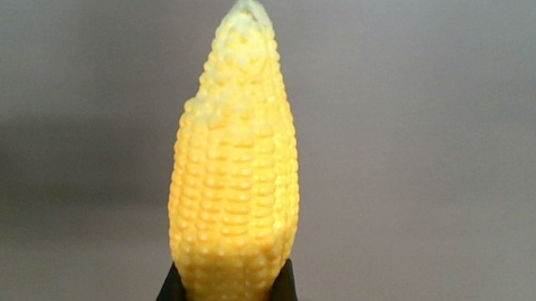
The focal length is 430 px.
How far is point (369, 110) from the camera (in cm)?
37.3
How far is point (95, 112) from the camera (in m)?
0.373
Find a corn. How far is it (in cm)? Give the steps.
Location: (234, 178)
Endpoints: (170, 193), (298, 193)
Apparent span = 298 - 170 = 128 px
Physical span ≈ 4.1 cm
Depth = focal length · physical span / apparent span = 430 · 4.1 / 128 = 13.8 cm
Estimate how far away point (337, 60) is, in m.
0.356
